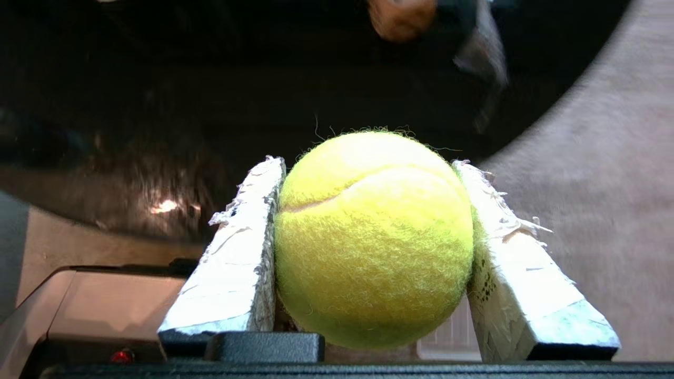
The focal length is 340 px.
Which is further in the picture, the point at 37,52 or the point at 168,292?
the point at 168,292

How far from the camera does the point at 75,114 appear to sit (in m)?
0.342

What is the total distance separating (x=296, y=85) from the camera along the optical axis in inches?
13.27

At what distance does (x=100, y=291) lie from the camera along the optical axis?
1.635ft

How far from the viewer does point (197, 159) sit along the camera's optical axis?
1.081 feet

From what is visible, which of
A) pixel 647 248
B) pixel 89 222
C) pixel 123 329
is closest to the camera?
pixel 89 222

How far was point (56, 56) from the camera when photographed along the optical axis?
352 millimetres

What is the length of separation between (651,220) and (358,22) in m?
0.763

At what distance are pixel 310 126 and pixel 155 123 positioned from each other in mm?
155

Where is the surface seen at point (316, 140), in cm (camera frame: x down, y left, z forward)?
(-5.0, 1.9, 32.7)

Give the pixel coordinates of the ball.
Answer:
[374,242]

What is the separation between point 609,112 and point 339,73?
2.346 ft

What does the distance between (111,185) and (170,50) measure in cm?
14.9

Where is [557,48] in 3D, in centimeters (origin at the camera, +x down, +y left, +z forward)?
(-14.0, -21.4, 32.4)

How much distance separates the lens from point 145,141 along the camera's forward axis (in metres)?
0.335

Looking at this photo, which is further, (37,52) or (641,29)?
(641,29)

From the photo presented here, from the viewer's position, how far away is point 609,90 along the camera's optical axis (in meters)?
0.739

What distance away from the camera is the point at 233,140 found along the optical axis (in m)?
0.331
